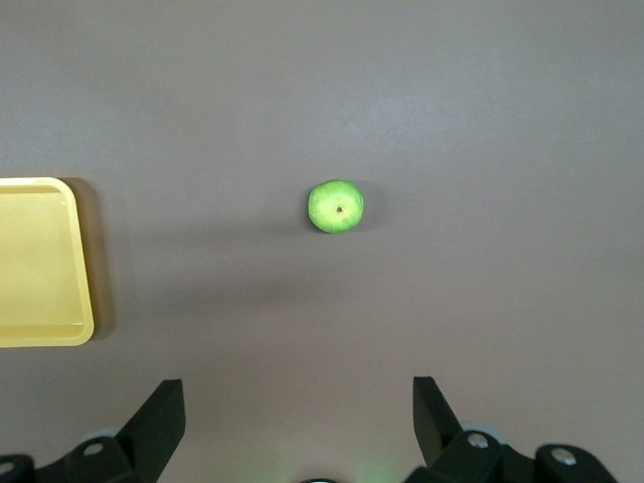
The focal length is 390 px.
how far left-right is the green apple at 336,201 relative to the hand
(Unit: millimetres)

Maybe 31 millimetres to the right.

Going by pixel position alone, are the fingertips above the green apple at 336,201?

No.

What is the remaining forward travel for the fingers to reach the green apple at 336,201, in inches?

Close to 14.6 inches.

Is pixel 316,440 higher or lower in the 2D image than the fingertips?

In the 2D image, pixel 316,440 appears lower than the fingertips.

